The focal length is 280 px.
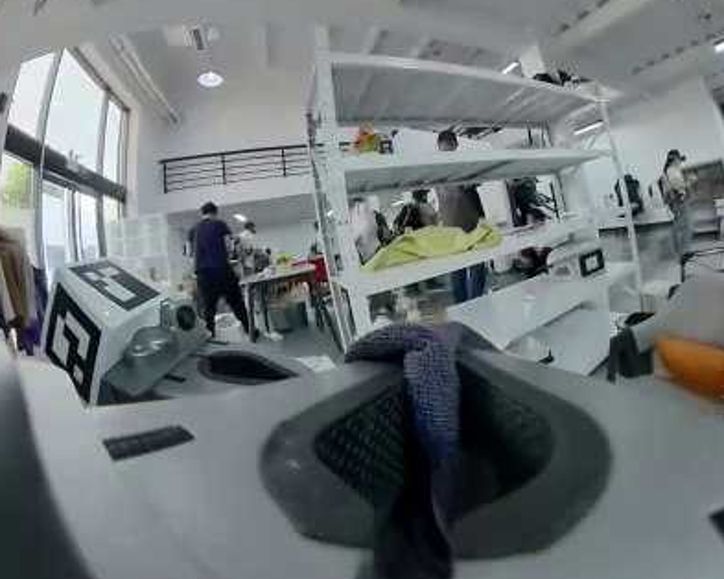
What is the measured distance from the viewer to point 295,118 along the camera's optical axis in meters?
6.514

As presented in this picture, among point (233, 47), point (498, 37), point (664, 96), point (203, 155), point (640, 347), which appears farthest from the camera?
point (203, 155)

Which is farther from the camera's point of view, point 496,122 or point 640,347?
point 496,122

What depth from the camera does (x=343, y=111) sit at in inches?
51.54

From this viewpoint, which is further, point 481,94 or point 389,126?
point 389,126

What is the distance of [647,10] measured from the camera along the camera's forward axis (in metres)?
0.819

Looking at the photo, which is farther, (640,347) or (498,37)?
(498,37)

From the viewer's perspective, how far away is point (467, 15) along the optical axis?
54.48 inches

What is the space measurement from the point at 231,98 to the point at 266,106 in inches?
36.93

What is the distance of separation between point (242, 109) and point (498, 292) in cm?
749.9

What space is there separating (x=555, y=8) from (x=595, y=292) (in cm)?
252.2

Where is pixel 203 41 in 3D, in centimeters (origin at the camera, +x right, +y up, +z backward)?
(-333.5, 421.4, -381.4)

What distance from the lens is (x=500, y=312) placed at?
1.409 metres

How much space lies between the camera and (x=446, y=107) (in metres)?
1.351

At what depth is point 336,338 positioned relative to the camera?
2561 millimetres

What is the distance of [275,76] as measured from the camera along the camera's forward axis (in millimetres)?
5426

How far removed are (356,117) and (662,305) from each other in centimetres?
233.1

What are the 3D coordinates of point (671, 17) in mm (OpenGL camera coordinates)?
(3035, 2638, -748)

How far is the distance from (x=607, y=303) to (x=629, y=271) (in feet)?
2.160

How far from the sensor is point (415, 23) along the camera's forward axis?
4.535 ft

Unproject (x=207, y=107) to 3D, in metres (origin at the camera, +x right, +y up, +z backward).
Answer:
(-4.208, 4.201, -5.991)

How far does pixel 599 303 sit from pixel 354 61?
2.589 meters

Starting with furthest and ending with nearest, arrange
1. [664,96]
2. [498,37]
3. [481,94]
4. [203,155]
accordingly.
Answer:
[203,155], [664,96], [498,37], [481,94]
